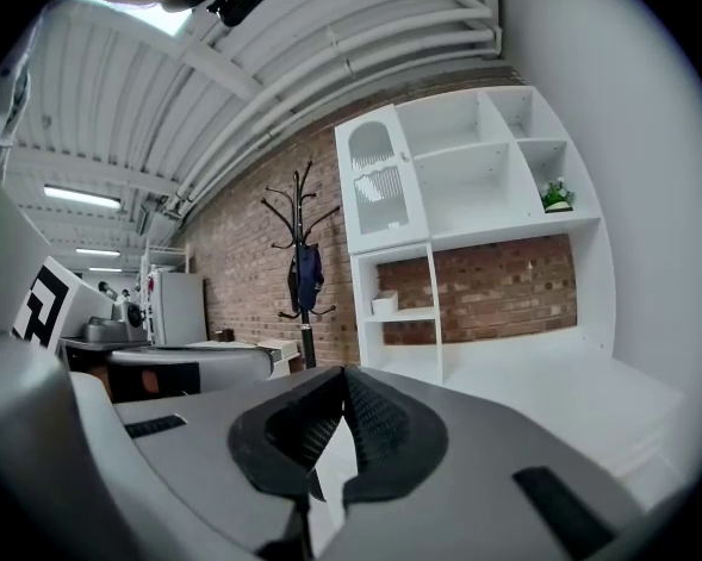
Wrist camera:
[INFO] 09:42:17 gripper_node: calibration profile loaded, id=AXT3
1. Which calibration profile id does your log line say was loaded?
The log line says calibration profile AXT3 was loaded.
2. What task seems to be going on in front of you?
No clear task is under way; your gripper is just facing a room with furniture and isn't clearly handling anything.
3. Find the real distance, not the image one, between pixel <234, 161> and the black coat stand @ <308, 344>. I need it in inches. Reply in plain English.
About 74.1 inches.
4. is pixel <426, 240> further away than 10 inches from cam
Reply YES or NO.
YES
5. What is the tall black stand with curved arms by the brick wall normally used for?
Hanging coats and hats
6. Pixel <234, 161> — depth (inches)? Reply in plain English.
Around 55.5 inches.
7. Depth of pixel <243, 142> from the viewer (inches)? Reply in plain English.
Its depth is about 48.6 inches.
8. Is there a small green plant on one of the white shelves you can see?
Yes, a small green plant sits on a shelf at the right.
